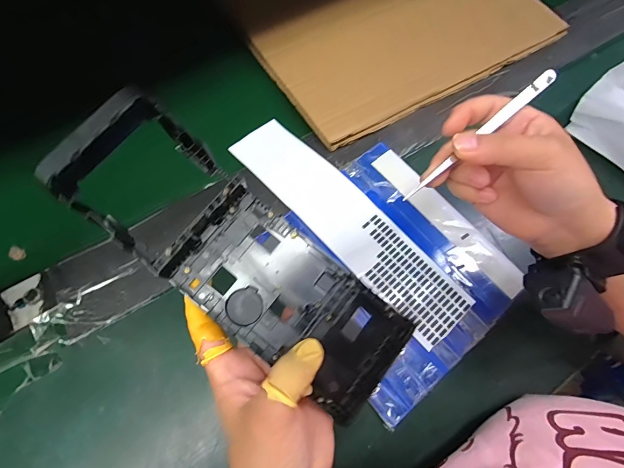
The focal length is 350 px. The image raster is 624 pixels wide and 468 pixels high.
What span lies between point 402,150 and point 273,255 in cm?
24.1

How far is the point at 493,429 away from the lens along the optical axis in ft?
0.835

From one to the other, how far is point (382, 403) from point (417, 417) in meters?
0.041

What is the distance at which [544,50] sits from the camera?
47.1cm

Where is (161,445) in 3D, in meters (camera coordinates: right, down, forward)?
(-0.120, 0.169, 0.282)

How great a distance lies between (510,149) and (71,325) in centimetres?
37.2

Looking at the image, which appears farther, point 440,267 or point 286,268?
point 440,267

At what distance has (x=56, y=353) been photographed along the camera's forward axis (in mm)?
304

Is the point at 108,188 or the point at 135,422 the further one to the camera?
the point at 108,188

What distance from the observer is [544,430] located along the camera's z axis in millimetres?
232

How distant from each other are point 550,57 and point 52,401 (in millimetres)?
673

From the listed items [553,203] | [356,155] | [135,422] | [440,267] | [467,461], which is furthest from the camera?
[356,155]

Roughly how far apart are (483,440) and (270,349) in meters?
0.170

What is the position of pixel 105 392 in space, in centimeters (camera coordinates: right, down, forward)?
(-17.3, 13.3, 29.6)

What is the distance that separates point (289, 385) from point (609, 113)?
17.63 inches

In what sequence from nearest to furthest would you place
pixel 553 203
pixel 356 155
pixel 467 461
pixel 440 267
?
1. pixel 553 203
2. pixel 467 461
3. pixel 440 267
4. pixel 356 155

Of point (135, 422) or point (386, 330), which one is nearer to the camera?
point (386, 330)

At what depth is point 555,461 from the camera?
0.212 metres

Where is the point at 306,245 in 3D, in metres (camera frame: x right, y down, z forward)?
(-0.004, 0.007, 0.228)

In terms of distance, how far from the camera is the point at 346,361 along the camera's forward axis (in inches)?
8.62

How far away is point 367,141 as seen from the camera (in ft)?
1.291

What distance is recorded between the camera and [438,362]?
1.004 ft

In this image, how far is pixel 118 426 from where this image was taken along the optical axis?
28.4 cm
